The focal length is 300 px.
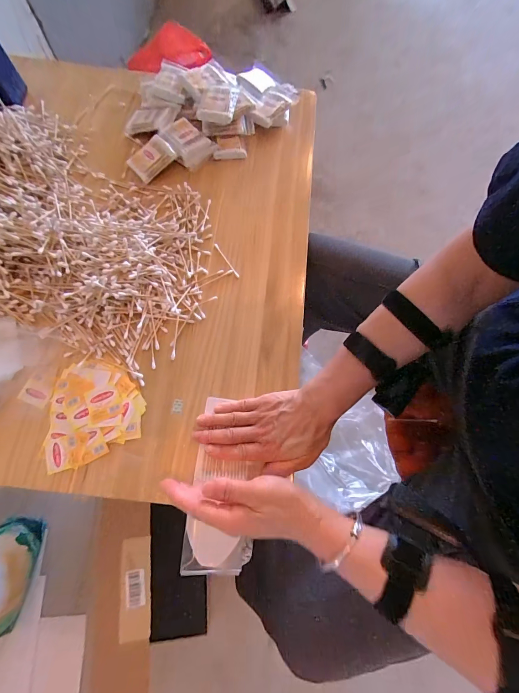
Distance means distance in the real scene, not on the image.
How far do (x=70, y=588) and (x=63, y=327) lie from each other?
0.884m

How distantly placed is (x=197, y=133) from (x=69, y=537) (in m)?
1.145

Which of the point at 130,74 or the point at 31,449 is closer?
the point at 31,449

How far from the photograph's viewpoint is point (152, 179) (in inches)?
21.50

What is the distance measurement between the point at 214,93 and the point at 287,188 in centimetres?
21.4

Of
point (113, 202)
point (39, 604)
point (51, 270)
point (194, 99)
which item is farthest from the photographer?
point (39, 604)

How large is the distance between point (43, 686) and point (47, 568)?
0.278 meters

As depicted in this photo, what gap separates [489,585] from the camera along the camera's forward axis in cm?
25.2

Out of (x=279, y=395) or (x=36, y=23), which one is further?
(x=36, y=23)

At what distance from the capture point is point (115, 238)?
0.455 metres

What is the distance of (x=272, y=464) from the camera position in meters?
0.374

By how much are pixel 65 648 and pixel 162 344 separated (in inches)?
38.90

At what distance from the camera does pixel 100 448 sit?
39.0 centimetres

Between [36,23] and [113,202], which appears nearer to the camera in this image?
[113,202]

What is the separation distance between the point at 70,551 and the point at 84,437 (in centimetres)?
80.3

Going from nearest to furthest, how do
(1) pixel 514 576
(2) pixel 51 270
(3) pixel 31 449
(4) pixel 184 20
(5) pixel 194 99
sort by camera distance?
(1) pixel 514 576
(3) pixel 31 449
(2) pixel 51 270
(5) pixel 194 99
(4) pixel 184 20

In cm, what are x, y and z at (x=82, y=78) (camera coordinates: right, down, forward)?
(-34.9, -52.8, 60.1)

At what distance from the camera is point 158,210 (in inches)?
20.92

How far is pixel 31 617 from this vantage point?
0.833 metres

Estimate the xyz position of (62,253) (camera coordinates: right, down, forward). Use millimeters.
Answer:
(-291, -137, 449)

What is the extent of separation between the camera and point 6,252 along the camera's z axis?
44.2 centimetres

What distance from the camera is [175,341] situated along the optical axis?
0.448 metres

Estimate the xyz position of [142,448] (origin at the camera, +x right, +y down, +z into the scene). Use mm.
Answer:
(-151, 133, 395)
